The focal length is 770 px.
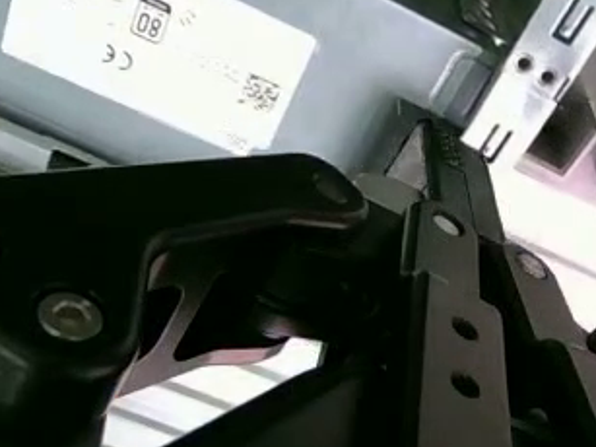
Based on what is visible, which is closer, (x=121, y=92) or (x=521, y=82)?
(x=521, y=82)

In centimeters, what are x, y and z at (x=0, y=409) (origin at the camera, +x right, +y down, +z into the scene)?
(-2.8, 1.8, 7.7)

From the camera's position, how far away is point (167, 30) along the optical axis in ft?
0.692

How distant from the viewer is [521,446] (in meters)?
0.091

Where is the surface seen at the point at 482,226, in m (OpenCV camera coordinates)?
(0.033, 0.001, 0.134)

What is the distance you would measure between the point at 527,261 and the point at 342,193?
0.114ft

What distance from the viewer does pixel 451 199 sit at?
0.452ft

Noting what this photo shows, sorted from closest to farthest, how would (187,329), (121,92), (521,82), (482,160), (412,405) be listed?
(412,405)
(187,329)
(482,160)
(521,82)
(121,92)

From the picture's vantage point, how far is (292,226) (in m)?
0.109

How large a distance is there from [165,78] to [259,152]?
33mm

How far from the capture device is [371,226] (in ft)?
0.412

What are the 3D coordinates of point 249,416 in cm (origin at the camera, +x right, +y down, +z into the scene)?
(-0.5, 2.0, 8.1)

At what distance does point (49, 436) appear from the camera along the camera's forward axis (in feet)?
0.261

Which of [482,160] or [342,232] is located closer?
[342,232]

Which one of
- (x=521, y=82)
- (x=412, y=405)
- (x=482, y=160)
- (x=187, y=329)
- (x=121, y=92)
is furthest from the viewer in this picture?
(x=121, y=92)

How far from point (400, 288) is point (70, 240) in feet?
0.143

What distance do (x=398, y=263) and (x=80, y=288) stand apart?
5.0 centimetres

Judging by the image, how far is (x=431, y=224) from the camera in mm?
123

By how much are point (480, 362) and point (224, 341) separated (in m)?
0.039

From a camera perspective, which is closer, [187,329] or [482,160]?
[187,329]

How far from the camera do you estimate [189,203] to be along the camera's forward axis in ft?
0.338

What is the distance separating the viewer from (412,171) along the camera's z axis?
0.502 feet
